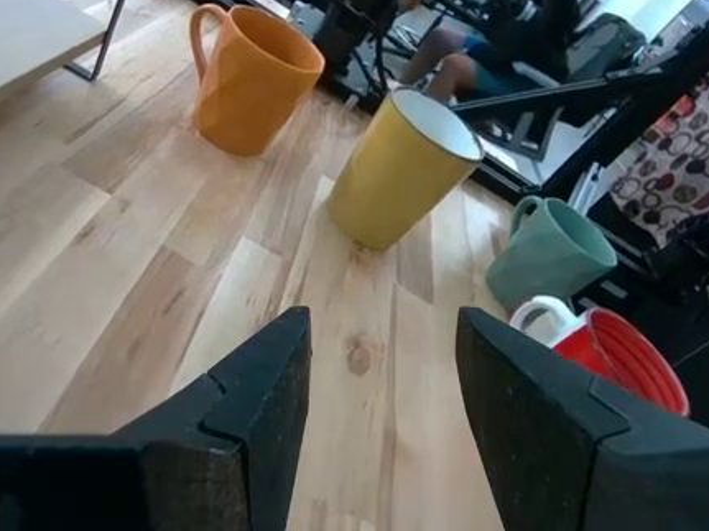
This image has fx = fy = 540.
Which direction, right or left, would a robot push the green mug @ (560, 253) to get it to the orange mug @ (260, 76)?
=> Left.
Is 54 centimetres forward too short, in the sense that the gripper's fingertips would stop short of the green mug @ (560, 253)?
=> No.
